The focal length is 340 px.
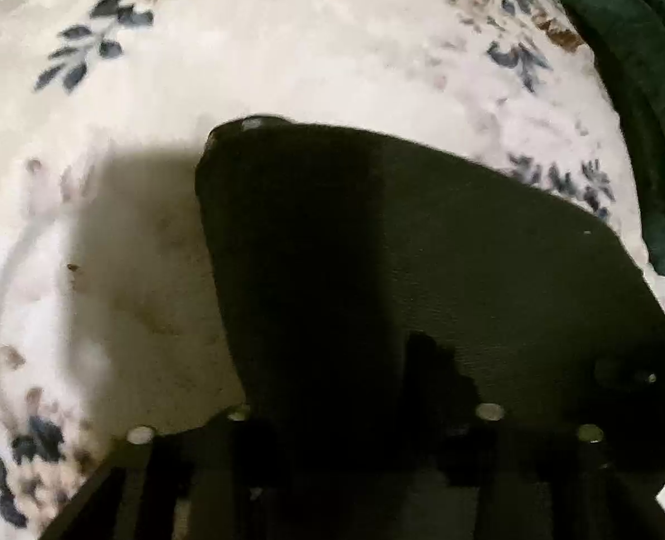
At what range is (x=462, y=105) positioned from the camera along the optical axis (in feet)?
0.604

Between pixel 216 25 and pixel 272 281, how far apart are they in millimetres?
132

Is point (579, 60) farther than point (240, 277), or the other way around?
point (579, 60)

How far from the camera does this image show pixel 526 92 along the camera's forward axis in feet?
0.740

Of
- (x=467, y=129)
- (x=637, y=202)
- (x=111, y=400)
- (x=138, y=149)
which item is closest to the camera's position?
(x=111, y=400)

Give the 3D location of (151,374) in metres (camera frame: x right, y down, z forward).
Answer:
(-0.058, 0.033, 0.095)

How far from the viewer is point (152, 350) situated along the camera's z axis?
0.097 m

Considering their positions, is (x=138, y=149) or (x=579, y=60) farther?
(x=579, y=60)

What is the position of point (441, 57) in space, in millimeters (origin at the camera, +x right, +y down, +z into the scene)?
(70, -143, 189)

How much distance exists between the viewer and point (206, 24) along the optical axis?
12.9 centimetres

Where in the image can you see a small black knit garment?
[413,270]

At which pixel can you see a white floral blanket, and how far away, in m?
[246,47], 0.135 m

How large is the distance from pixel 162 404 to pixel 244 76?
0.134 metres

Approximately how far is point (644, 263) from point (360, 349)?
363 mm

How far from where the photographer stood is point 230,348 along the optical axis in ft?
0.352

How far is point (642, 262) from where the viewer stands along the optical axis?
25.7 cm

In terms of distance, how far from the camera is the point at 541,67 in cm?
25.1

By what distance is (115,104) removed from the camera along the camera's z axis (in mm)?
107

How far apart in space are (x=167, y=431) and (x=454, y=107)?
0.214 meters
